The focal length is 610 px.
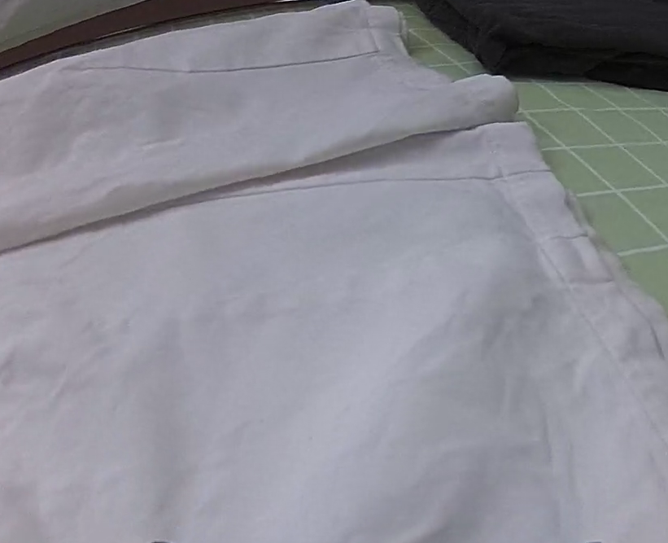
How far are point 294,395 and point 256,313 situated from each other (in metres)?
0.040

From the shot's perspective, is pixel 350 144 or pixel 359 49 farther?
pixel 359 49

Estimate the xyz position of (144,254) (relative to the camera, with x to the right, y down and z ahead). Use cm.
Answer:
(-7.6, -0.9, 23.8)

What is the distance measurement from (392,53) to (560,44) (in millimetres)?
113

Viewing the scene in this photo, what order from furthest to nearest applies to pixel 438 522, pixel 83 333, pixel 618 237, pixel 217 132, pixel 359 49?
pixel 359 49 > pixel 217 132 > pixel 618 237 > pixel 83 333 > pixel 438 522

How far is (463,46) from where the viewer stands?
1.475ft

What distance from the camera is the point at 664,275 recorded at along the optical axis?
229mm

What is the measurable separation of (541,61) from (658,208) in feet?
0.546

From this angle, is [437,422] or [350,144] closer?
[437,422]

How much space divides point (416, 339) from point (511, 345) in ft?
0.102

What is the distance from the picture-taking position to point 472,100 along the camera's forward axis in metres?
0.311

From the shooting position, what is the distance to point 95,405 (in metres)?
0.179

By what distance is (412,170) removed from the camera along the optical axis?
0.903ft

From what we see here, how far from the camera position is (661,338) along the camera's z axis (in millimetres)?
197

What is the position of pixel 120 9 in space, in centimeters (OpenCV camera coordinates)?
(-20.1, -25.7, 52.0)

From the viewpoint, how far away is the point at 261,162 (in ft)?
0.910

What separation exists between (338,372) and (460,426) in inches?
1.61

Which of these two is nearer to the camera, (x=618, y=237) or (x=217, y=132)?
(x=618, y=237)

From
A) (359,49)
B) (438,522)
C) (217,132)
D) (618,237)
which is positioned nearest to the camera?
(438,522)

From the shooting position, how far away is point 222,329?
202mm

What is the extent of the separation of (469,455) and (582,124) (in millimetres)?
256

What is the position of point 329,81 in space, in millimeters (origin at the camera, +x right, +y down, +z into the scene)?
(-4, -115, 355)

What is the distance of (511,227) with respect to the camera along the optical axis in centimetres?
23.7
